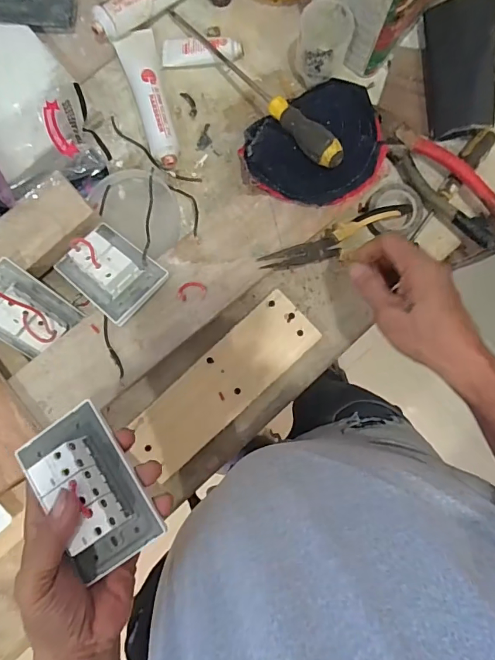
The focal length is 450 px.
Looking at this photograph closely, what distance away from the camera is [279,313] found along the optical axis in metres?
0.522

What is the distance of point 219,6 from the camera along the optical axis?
0.570 meters

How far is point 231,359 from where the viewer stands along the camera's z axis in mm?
526

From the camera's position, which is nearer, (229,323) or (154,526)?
(154,526)

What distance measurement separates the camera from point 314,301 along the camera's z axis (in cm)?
54.6

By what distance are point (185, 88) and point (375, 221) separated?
293 millimetres

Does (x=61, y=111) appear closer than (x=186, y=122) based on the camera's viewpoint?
Yes

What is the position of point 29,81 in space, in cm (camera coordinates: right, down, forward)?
(-25.9, -29.6, 53.1)

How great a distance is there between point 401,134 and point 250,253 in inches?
9.25

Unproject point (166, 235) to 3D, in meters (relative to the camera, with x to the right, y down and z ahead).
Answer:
(-0.094, -0.110, 0.521)

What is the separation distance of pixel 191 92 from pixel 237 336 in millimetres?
316

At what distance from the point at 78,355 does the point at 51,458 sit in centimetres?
18.1

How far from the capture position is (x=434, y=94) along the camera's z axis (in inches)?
21.21

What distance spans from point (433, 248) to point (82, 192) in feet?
1.427

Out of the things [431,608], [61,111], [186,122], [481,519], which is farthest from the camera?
[186,122]

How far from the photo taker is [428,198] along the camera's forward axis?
52.7 cm

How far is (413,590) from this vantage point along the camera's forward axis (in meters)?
0.224

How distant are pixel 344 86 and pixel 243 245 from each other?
0.217m

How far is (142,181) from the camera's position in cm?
55.6

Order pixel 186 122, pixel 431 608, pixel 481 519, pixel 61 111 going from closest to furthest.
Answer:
pixel 431 608 < pixel 481 519 < pixel 61 111 < pixel 186 122

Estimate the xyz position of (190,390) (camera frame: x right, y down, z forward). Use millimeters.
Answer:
(-67, 71, 525)

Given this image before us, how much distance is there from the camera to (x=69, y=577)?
32.5cm

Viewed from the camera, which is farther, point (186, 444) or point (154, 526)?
point (186, 444)
